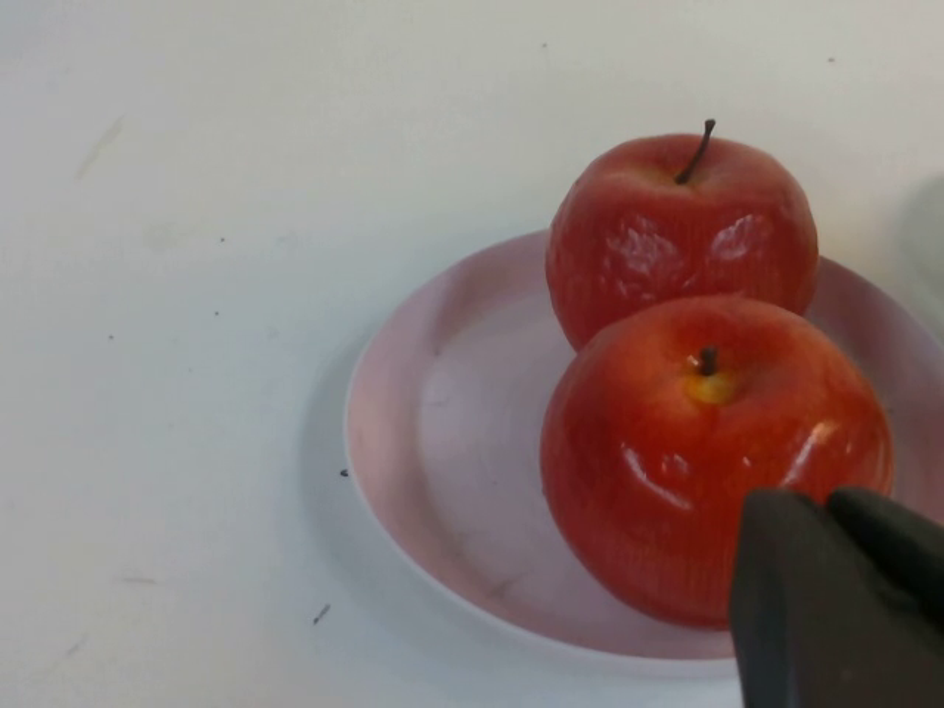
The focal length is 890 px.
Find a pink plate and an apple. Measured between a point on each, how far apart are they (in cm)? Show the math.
Pink plate: pixel (453, 379), depth ~ 31.0 cm
Apple: pixel (705, 398), depth ~ 20.1 cm
Gap across the image ~ 5.8 cm
Depth gap = 31.0 - 20.1 = 10.9 cm
Straight-line distance = sqrt(gap across the image**2 + depth gap**2) = sqrt(5.8**2 + 10.9**2) = 12.3 cm
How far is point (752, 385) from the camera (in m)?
0.20
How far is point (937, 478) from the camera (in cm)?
25.2
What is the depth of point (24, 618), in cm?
25.9
